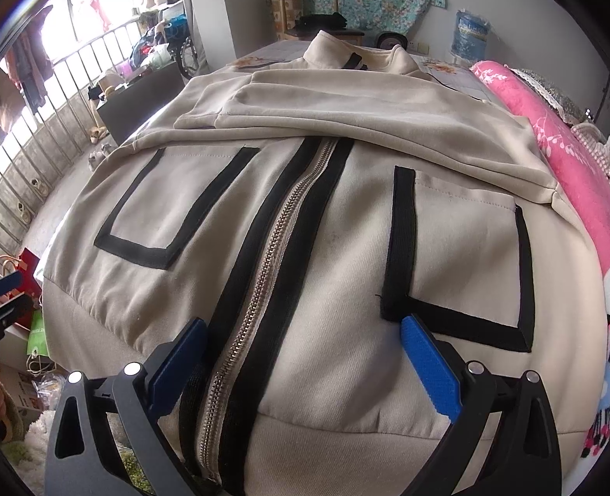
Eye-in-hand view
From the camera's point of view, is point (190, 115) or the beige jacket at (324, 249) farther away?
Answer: point (190, 115)
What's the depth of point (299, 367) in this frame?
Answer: approx. 0.100 m
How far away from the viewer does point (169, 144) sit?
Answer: approx. 0.211 m
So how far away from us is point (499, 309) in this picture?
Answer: approx. 0.107 m
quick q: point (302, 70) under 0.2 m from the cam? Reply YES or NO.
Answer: NO
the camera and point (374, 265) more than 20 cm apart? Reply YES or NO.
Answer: NO
